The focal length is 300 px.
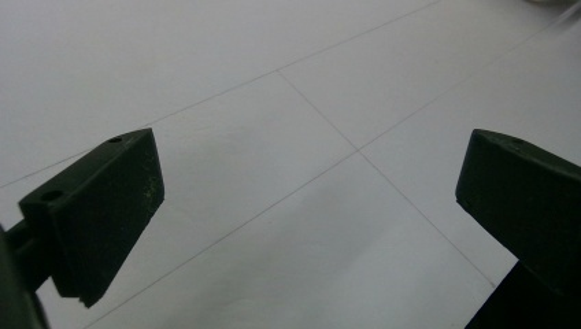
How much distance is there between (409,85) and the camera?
242 mm

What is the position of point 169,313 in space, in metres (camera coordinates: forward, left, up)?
(0.138, 0.057, -0.069)

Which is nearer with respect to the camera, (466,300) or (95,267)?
(95,267)

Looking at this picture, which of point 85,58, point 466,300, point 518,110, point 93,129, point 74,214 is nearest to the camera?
point 74,214

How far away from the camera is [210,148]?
0.621 ft

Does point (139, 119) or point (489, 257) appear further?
point (139, 119)

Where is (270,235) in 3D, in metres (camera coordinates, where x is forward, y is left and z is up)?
(0.163, 0.011, -0.039)

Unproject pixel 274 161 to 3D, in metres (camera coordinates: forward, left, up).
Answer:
(0.190, 0.010, 0.002)

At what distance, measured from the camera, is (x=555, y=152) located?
0.718 feet

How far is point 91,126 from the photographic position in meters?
0.188

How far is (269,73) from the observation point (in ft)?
0.763

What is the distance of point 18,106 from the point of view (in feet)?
0.621

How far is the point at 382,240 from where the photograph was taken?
0.169 m

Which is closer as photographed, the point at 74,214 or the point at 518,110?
the point at 74,214

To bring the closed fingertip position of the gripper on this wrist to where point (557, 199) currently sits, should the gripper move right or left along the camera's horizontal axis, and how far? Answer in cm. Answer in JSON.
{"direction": "right", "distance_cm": 5.1}

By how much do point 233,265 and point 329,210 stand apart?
0.062 m

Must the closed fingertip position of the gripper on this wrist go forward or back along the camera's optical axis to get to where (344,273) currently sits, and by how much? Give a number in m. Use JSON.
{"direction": "forward", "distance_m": 0.049}

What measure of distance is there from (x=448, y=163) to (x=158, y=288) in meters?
0.193

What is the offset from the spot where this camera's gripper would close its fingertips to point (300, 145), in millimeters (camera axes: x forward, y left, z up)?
(90, -2, 8)

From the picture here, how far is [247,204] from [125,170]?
103mm

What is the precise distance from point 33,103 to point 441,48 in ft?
1.067

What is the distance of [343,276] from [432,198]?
79 mm

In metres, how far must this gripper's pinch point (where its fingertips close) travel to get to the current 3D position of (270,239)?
0.072

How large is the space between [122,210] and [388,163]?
0.166 meters

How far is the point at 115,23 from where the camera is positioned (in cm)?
24.4

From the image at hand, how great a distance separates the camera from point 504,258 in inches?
6.73

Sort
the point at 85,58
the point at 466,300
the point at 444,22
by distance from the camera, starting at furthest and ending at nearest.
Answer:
the point at 444,22 > the point at 85,58 > the point at 466,300
